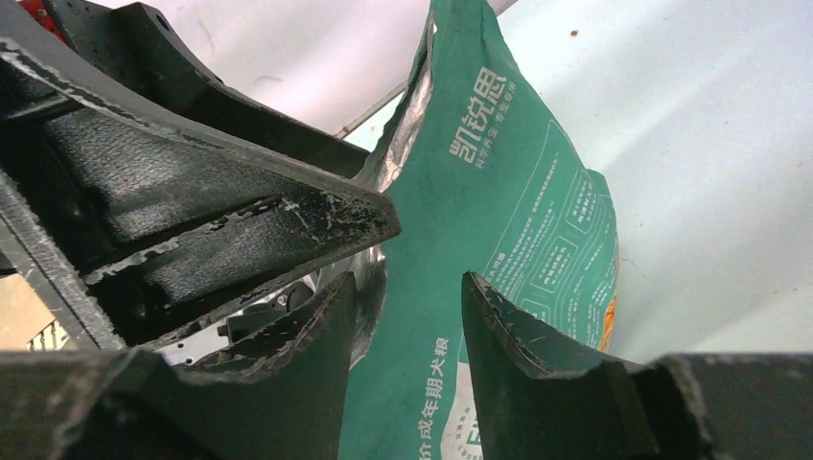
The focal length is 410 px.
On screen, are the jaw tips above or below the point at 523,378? above
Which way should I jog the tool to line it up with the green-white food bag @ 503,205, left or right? right
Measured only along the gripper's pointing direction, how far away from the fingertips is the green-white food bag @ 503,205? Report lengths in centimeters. 4.3 cm
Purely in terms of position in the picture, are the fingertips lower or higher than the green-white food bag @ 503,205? lower
